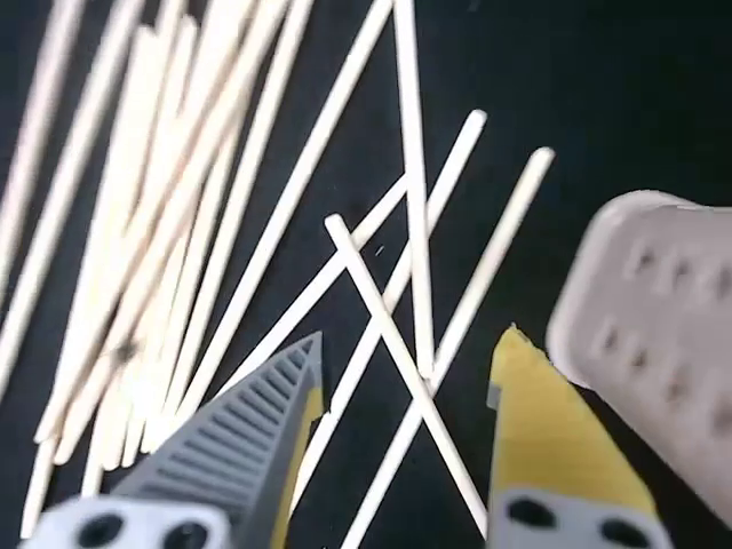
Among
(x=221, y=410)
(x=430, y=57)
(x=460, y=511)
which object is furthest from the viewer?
(x=460, y=511)

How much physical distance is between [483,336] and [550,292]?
28 mm

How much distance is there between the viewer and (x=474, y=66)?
0.554 feet

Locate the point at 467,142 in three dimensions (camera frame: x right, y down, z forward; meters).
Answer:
(0.038, -0.042, 0.173)

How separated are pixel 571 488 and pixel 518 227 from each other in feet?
0.366

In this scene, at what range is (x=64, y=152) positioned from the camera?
0.573 feet

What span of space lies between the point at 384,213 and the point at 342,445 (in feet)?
0.291

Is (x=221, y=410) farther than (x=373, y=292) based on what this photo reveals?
No

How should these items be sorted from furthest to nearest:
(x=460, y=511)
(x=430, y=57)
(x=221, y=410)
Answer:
(x=460, y=511), (x=430, y=57), (x=221, y=410)

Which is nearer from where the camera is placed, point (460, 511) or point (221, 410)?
point (221, 410)

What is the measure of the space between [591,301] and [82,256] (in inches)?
6.83

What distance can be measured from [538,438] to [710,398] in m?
0.046

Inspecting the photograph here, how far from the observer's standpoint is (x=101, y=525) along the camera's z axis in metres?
0.072

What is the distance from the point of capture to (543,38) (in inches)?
6.59

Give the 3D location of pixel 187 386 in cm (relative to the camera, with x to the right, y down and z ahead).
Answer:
(-6.0, 4.3, 18.9)

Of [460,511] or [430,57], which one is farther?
[460,511]

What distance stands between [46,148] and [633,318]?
0.628 ft

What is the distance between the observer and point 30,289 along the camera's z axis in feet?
0.596

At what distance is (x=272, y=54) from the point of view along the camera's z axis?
168 mm

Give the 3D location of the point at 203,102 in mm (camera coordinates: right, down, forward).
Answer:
(-48, -53, 166)

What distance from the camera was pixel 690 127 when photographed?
0.173m

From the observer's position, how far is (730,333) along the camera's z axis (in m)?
0.110

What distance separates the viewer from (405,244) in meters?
0.180
